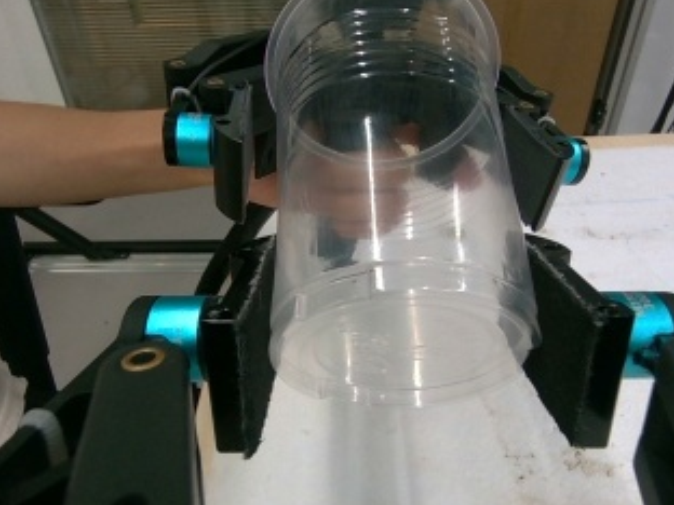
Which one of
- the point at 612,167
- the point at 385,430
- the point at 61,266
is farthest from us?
the point at 61,266

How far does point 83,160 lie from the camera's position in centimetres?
33.8

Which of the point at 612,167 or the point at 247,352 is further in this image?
the point at 612,167

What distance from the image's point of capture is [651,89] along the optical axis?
1.811 meters

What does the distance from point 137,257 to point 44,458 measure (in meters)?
1.449

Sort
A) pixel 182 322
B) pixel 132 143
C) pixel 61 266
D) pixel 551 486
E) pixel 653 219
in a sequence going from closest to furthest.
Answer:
pixel 182 322
pixel 551 486
pixel 132 143
pixel 653 219
pixel 61 266

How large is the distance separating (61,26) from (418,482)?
2.483 m

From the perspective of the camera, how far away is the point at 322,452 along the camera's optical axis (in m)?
0.227

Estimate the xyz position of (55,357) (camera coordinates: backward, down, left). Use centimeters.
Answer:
(-110.9, 24.6, 66.1)

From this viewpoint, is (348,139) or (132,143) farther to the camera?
(132,143)

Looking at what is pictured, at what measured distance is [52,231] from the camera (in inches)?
50.64

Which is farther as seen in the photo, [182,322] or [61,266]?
[61,266]

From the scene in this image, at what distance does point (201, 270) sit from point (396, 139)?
133.4 centimetres

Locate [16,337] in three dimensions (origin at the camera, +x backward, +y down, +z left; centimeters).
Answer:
(-51.2, 9.2, 34.8)

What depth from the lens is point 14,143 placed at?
33.7 cm

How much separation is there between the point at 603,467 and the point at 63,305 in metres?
1.349

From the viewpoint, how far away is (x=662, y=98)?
1.861 metres

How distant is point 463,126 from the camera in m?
0.089

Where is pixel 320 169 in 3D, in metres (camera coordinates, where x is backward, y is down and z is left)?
(-0.084, -0.015, 0.003)

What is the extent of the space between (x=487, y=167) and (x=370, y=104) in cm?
2.5

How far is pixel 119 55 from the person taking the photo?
2135mm

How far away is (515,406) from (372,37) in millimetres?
212

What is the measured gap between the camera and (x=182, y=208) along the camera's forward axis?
1612 millimetres
